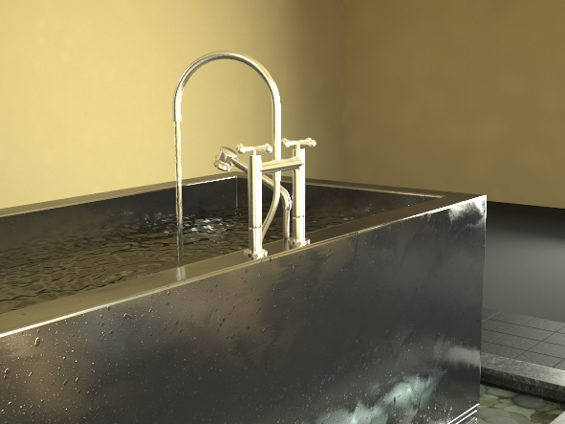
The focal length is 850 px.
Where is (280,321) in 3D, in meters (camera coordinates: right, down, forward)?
(-0.01, 0.25, 1.96)

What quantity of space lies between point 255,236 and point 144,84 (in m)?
4.31

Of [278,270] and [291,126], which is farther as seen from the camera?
[291,126]

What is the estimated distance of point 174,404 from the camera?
1712 millimetres

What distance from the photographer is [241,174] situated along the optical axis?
3.30 metres

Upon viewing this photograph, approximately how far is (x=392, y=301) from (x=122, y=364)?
3.21ft

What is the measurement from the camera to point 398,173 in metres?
7.74

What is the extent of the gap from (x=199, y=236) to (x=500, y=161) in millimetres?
4915

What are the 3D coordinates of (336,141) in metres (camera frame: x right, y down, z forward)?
(0.50, -0.66, 7.97)

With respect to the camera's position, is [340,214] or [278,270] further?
[340,214]

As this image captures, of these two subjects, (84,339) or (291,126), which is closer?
(84,339)

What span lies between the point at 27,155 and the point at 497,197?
390 centimetres

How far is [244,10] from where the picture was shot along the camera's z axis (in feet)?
22.2

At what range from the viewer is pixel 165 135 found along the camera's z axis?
624 cm

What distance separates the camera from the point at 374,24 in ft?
25.2

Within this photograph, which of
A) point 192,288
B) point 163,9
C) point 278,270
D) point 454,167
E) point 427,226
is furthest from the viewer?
point 454,167

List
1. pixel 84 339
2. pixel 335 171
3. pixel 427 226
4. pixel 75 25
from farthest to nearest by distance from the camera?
pixel 335 171
pixel 75 25
pixel 427 226
pixel 84 339

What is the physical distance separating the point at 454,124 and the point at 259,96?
1.69 metres

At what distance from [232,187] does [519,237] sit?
3071 millimetres

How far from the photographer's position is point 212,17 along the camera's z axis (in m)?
6.50

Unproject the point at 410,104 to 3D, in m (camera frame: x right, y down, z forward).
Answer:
(1.12, -0.94, 7.57)

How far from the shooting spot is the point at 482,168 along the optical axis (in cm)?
724

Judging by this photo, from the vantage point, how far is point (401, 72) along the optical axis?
24.9 feet
